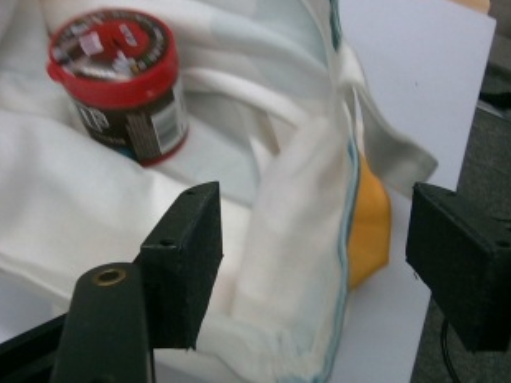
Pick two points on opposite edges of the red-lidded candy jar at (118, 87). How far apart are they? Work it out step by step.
Real span ≈ 5.7 cm
Edge pixels: (69, 94), (180, 79)
Span in pixels = √((180 − 69)² + (94 − 79)²) = 112 px
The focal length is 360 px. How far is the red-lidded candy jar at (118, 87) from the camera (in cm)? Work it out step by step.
Distance = focal length × real span / span in pixels = 360 × 5.7 / 112 = 18.3 cm
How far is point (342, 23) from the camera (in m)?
0.349
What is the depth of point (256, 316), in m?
0.166
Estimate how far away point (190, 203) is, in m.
0.087
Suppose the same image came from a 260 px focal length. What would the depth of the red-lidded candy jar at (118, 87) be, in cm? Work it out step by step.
Distance = focal length × real span / span in pixels = 260 × 5.7 / 112 = 13.2 cm
